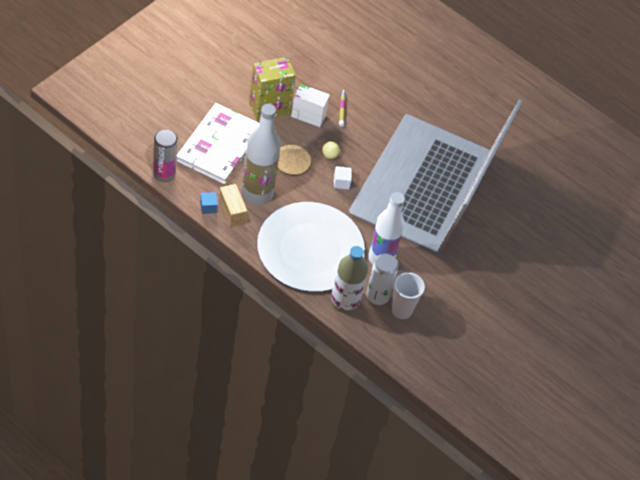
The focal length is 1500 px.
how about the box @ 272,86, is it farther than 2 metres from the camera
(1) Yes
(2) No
(1)
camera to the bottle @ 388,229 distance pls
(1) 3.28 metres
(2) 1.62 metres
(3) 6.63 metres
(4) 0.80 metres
(1)
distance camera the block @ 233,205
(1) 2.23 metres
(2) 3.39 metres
(2)
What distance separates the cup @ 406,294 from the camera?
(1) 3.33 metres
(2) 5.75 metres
(1)
